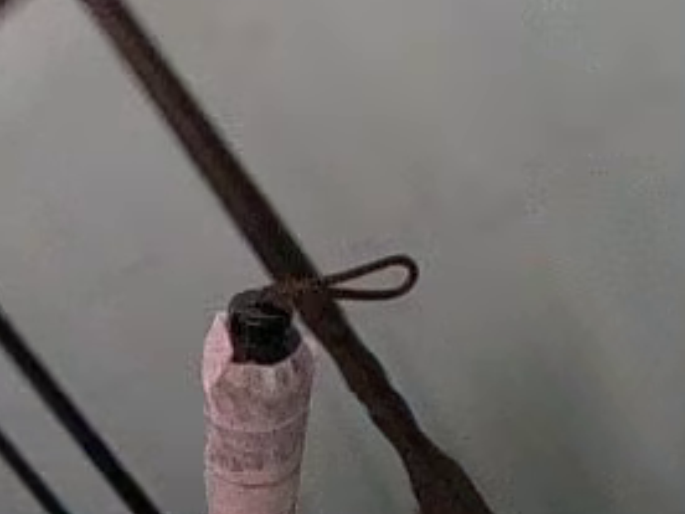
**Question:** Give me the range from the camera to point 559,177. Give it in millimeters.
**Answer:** Point 559,177 sits about 382 millimeters away.

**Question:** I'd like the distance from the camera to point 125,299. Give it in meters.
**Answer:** 0.475 meters or so.

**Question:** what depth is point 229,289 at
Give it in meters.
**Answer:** Roughly 0.453 meters.

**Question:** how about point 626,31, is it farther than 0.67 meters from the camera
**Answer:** No.

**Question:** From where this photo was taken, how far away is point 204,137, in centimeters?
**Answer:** It's 28.3 centimeters away.

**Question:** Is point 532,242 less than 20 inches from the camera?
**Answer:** Yes.

